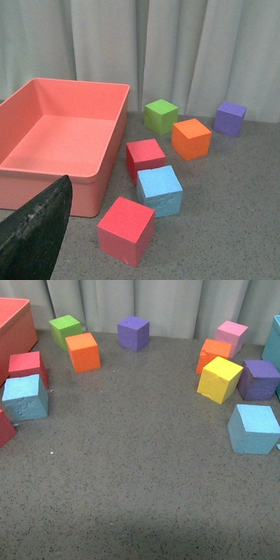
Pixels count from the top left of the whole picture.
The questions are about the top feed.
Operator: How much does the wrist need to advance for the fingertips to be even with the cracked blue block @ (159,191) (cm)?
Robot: 22.6 centimeters.
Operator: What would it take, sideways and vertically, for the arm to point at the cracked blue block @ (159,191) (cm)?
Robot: 0.2 centimeters to the left; 20.5 centimeters down.
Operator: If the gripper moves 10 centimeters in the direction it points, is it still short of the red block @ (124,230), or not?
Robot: Yes.
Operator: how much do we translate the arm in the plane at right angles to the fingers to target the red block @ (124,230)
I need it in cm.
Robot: 4.8 centimeters to the left; 20.5 centimeters down.
